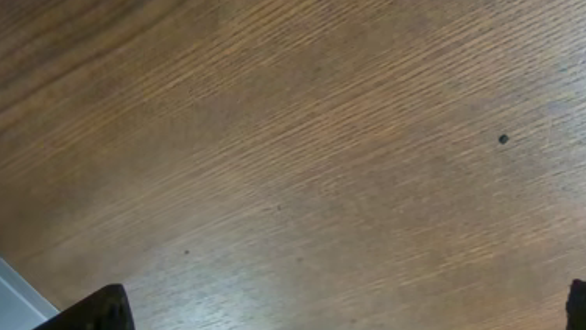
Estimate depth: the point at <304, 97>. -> around 0.231 m
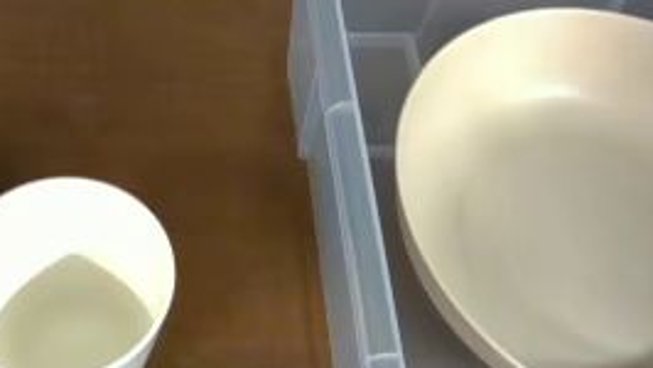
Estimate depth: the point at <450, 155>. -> around 0.374 m
